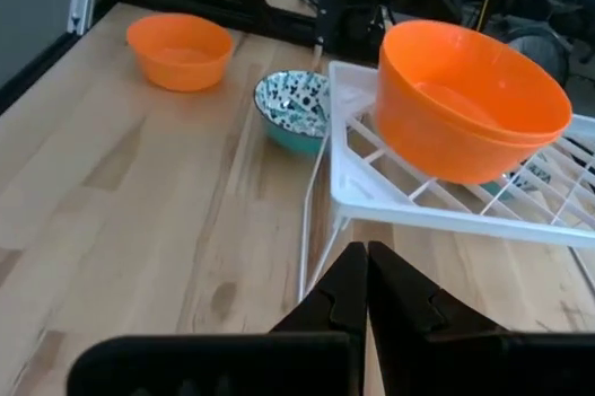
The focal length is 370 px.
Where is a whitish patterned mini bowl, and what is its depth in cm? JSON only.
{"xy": [294, 90], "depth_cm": 44.5}
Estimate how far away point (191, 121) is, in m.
0.424
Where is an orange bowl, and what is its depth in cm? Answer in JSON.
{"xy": [181, 44], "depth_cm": 49.4}
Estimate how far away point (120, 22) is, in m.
0.523
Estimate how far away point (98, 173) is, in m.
0.346
